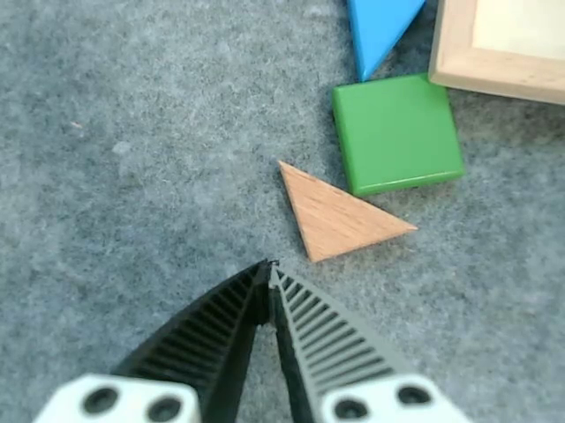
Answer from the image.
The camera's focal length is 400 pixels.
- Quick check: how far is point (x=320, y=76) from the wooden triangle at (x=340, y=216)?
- 5 centimetres
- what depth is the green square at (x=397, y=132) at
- 13 centimetres
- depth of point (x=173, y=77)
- 14 centimetres
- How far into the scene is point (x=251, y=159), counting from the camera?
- 14 centimetres
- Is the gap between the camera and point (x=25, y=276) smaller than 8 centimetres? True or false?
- False
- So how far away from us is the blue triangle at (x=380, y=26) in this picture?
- 13 centimetres
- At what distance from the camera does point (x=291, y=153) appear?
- 14 centimetres
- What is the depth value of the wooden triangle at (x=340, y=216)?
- 13 centimetres
